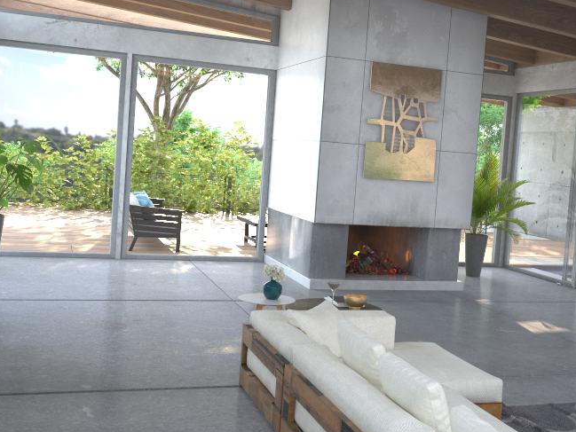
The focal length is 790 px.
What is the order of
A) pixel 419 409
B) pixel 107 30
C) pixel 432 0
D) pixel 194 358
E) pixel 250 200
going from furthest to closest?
1. pixel 250 200
2. pixel 107 30
3. pixel 432 0
4. pixel 194 358
5. pixel 419 409

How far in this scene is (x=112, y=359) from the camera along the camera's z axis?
572cm

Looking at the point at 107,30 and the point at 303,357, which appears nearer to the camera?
the point at 303,357

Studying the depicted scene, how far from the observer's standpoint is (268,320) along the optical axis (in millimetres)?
4890

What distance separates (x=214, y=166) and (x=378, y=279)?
9.57 feet

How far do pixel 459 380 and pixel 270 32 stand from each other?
7.26 meters

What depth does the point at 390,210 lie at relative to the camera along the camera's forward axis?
9.31m

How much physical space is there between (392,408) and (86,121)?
314 inches

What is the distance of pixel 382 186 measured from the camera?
30.3 feet

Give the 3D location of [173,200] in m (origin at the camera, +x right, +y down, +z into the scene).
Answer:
(-1.53, -0.22, 10.73)

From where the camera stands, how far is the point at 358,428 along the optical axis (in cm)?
332

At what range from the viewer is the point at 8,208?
1018 cm

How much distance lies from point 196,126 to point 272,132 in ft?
3.43

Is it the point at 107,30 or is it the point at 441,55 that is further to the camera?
the point at 107,30

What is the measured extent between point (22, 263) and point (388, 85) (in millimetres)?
4847

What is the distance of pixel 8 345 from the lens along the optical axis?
595 cm

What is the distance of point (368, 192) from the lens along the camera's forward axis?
921 cm

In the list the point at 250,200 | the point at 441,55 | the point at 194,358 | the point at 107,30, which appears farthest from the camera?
the point at 250,200

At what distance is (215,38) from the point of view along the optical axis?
10.6m

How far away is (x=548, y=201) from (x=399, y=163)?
311cm

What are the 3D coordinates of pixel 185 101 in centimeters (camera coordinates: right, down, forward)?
(-136, -154, 1066)

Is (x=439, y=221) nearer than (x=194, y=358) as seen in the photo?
No

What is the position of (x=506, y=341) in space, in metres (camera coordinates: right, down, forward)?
(1.96, 1.14, 6.98)
